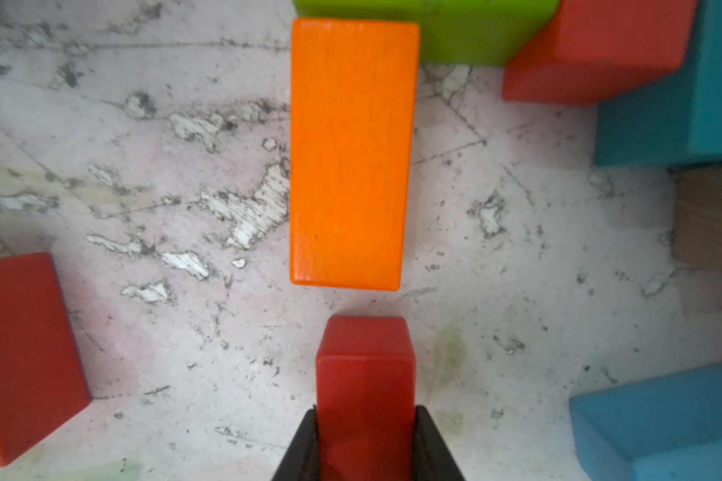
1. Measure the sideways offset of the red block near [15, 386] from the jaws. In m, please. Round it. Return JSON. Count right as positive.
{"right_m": -0.11}
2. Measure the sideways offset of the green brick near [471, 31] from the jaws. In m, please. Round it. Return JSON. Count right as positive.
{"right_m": 0.03}
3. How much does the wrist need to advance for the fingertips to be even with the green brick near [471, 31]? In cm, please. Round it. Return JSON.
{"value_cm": 3}
